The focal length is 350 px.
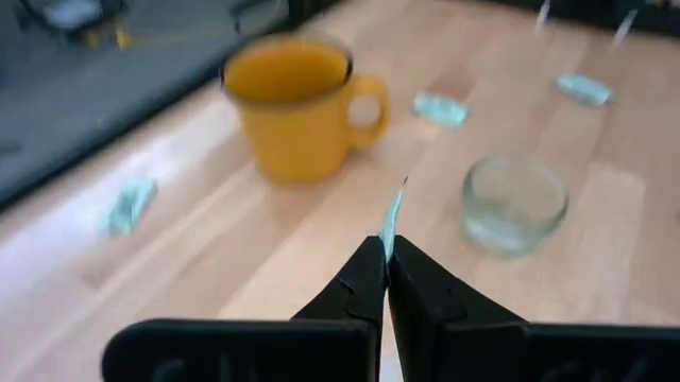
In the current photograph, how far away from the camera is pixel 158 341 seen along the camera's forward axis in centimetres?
3.6

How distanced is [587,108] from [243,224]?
0.403 m

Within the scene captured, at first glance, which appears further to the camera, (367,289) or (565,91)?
(565,91)

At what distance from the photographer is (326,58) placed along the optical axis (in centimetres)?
31.6

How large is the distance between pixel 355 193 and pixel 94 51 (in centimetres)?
296.2

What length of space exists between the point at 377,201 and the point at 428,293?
253mm

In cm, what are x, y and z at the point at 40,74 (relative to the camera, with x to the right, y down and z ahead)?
(-200.0, -79.5, 225.3)

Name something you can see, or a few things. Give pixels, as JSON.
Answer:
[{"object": "pale sachet", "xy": [392, 218]}]

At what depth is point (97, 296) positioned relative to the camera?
26.9 cm

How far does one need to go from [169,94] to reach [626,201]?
0.498 meters

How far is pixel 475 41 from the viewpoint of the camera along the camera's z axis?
50.7 centimetres

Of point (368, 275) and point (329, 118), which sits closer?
point (368, 275)

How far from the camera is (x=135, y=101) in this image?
200.4 cm

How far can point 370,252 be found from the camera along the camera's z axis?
3.64 inches

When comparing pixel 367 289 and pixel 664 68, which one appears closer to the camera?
pixel 367 289

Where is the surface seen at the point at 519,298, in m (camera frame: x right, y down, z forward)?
(0.131, 0.078, 0.255)

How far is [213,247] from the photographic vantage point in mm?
295

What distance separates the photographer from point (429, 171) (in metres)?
0.343
